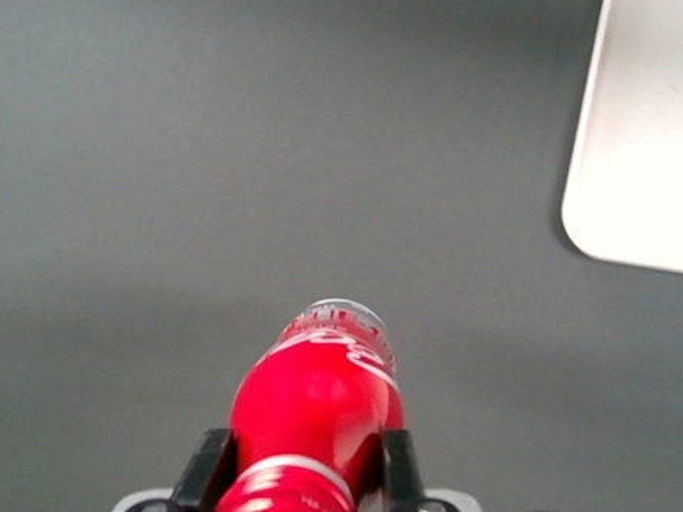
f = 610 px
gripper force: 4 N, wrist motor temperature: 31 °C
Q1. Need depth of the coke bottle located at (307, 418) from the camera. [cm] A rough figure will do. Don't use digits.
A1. Fourteen centimetres

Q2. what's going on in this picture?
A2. a gripper with black fingers is holding a red bottle with white lettering over a grey surface, with a white, round-cornered object at the upper right.

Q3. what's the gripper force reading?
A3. the gripper force is 4 N.

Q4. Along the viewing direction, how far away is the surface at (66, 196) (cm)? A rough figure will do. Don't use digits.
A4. Forty-eight centimetres

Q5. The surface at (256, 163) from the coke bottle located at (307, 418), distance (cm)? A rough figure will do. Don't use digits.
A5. Thirty-six centimetres

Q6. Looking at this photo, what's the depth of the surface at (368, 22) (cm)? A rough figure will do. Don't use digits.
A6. Forty-six centimetres

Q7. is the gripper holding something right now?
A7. yes, it is

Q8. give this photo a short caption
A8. red bottle held in a gripper

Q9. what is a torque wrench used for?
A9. it's used to tighten bolts or nuts to a specific torque.

